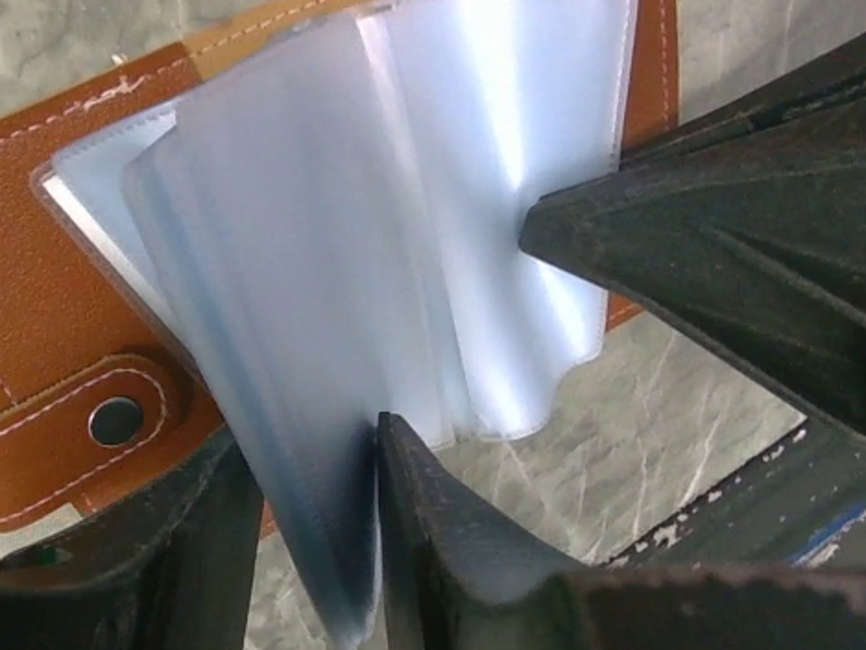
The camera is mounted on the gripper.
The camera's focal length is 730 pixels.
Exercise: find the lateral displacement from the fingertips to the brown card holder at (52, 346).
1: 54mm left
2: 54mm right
1
